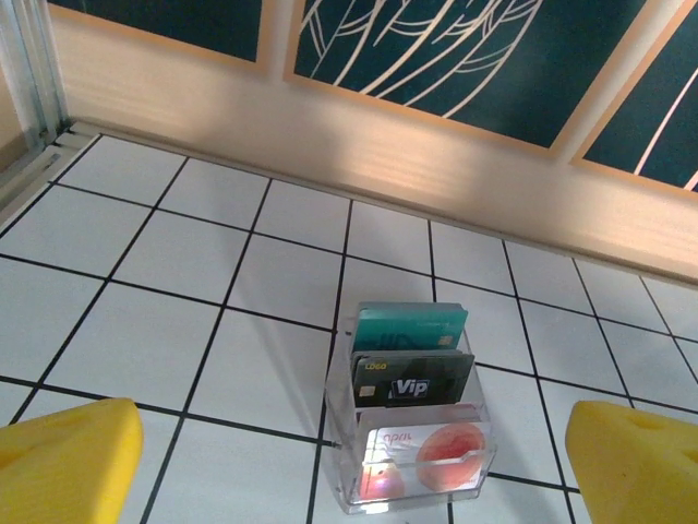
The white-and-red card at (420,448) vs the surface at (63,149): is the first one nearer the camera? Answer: Yes.
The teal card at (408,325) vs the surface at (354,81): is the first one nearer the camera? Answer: Yes.
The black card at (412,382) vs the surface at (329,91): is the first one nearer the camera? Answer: Yes.
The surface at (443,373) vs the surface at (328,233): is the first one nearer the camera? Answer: Yes.
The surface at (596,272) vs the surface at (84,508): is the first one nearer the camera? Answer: No.
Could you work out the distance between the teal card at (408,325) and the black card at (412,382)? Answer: 4.1 centimeters.
